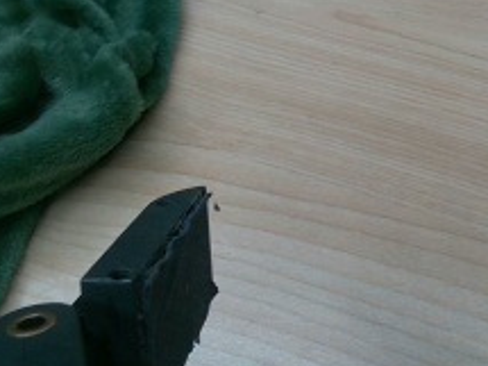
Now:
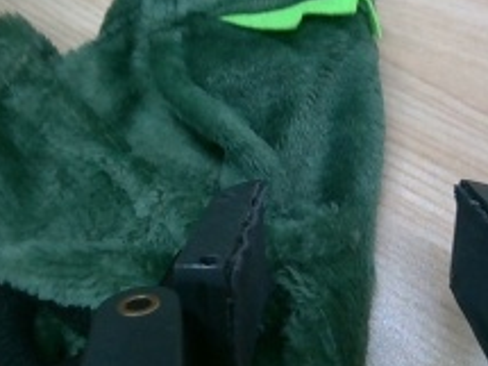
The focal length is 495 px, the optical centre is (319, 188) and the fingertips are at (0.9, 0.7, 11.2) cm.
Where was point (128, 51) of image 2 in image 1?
out of view
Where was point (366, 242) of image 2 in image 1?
[161, 57]
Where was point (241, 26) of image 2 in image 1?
out of view
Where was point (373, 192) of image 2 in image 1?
[171, 36]
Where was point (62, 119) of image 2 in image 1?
out of view
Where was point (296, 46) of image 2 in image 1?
out of view
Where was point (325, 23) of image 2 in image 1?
out of view
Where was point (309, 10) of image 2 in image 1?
out of view
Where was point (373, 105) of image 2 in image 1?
out of view
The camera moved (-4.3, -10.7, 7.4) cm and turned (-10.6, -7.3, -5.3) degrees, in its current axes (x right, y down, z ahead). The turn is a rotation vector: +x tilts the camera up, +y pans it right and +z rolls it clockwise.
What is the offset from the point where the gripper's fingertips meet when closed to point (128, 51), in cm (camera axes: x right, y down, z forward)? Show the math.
Match in image 1: out of view, so can't triangulate
Depth by eye ≈ 15.6 cm
Right of the camera = (x − centre x) × depth ÷ focal length = (128 − 319) × 15.6 ÷ 495 = -6.0 cm
Down from the camera = (y − centre y) × depth ÷ focal length = (51 − 188) × 15.6 ÷ 495 = -4.3 cm
Offset = (right, down, depth) − fingertips = (-6.0, -4.3, 15.6) − (0.9, 0.7, 11.2) = (-6.9, -5.0, 4.4) cm
Between the fingers? no
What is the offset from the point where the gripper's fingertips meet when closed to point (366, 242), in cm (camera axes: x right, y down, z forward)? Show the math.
Match in image 1: (161, 57)
Lens distortion: small
With the camera's turn undone = (161, 57) rotated by (10.6, 7.3, 5.3) degrees = (237, -53)
Disparity in y = -53 − 242 = -295 px
Pixels from centre = -53 − 188 = -241 px
Depth = (focal length × move down − pixels from centre × move ahead) ÷ disparity = (495 × (-10.7) − (-241) × 7.4) ÷ (-295) = (-5296.5 − (-1783.4)) ÷ (-295) = -3513.1 ÷ (-295) = 11.9 cm
Right of the camera = (x − centre x) × depth ÷ focal length = (366 − 319) × 11.9 ÷ 495 = 1.1 cm
Down from the camera = (y − centre y) × depth ÷ focal length = (242 − 188) × 11.9 ÷ 495 = 1.3 cm
Offset = (right, down, depth) − fingertips = (1.1, 1.3, 11.9) − (0.9, 0.7, 11.2) = (0.2, 0.6, 0.7) cm
Between the fingers? yes
